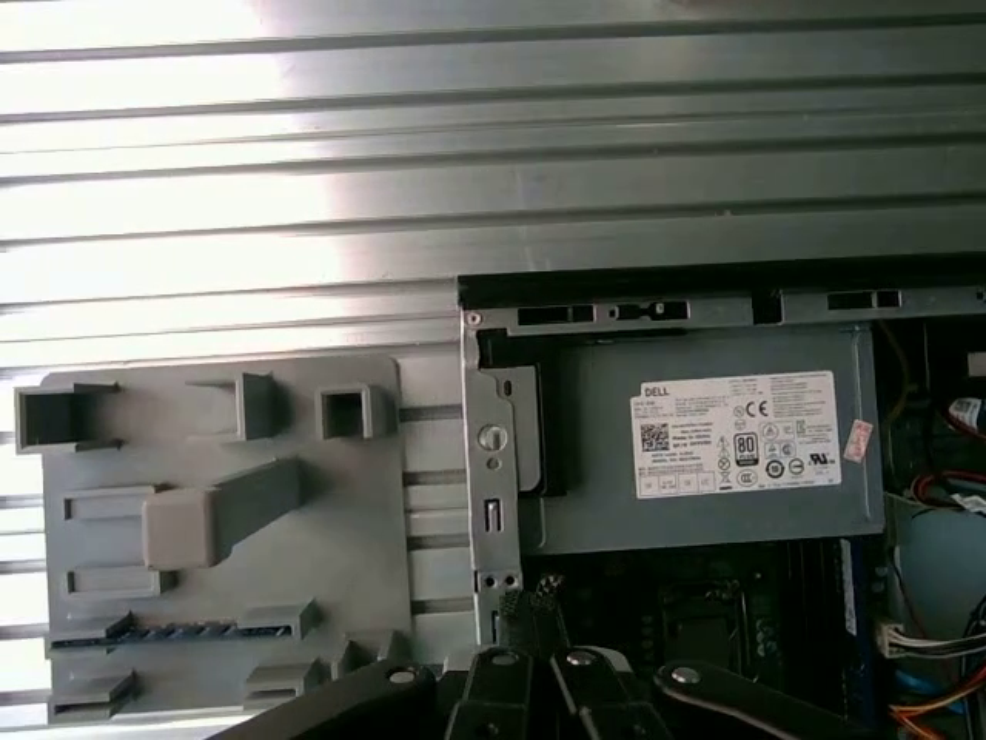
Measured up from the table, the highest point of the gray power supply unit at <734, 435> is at 16 centimeters.
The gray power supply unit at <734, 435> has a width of 8 centimeters.
